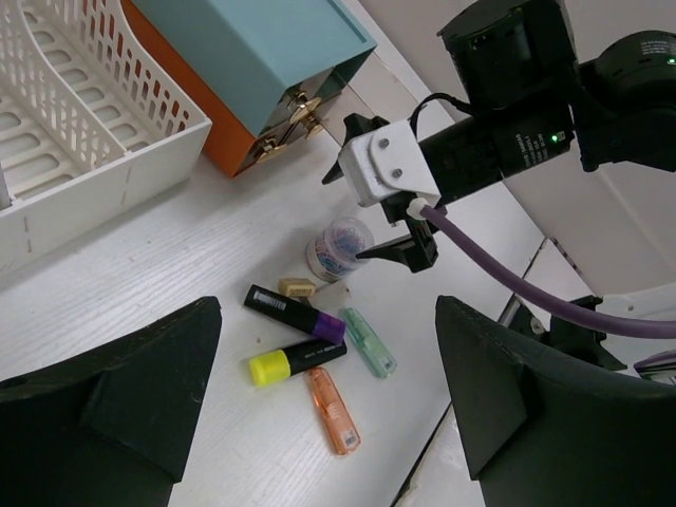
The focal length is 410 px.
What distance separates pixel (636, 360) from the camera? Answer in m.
Close to 0.436m.
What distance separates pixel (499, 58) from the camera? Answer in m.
Close to 0.254m.
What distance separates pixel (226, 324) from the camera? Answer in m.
Close to 0.387m.
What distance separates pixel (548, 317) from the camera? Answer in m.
Close to 0.656m.
